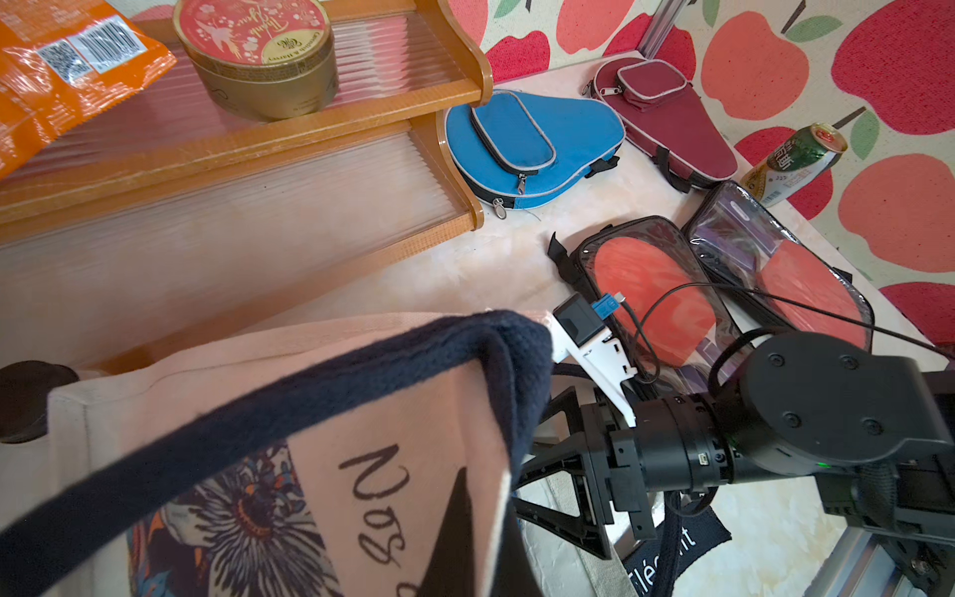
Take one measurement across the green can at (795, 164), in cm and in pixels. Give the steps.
True size: about 6.2 cm
Opposite edges: (780, 146), (810, 181)
Apparent size = sqrt((810 - 780)^2 + (181 - 146)^2) = 46 px
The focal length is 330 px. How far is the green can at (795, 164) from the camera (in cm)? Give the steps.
Depth = focal length * true size / apparent size = 330 * 6.2 / 46 = 44.5 cm
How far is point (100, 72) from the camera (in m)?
0.202
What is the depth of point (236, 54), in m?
0.213
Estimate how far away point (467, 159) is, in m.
0.436
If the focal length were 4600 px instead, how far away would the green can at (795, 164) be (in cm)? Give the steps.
Depth = focal length * true size / apparent size = 4600 * 6.2 / 46 = 620.0 cm
